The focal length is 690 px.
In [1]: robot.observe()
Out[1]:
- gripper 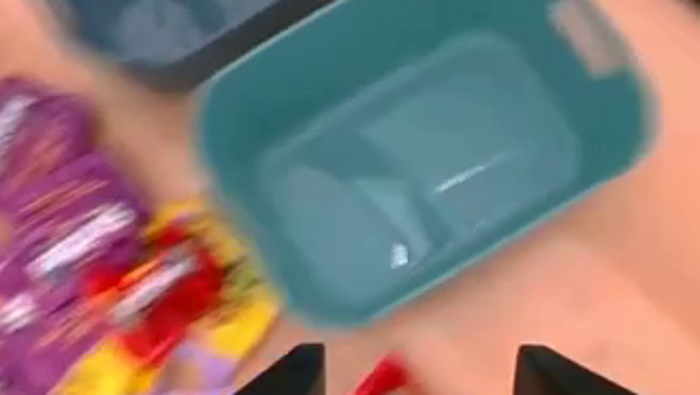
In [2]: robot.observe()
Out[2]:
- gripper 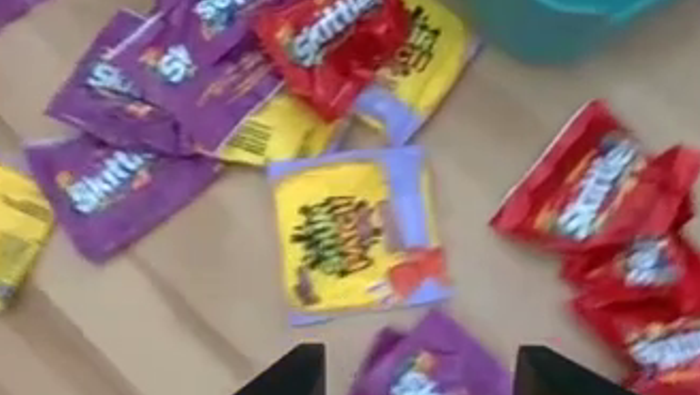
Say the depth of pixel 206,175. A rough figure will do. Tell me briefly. Approximately 353 mm.
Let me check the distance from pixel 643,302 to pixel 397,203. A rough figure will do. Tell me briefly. approx 122 mm
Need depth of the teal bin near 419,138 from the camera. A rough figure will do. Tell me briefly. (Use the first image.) Roughly 411 mm.
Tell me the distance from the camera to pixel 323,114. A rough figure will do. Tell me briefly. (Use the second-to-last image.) 414 mm, roughly.
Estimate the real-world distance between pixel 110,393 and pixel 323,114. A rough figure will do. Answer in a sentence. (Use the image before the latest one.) The distance is about 200 mm.
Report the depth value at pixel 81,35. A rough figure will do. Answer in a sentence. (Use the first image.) The camera is 425 mm from pixel 81,35.
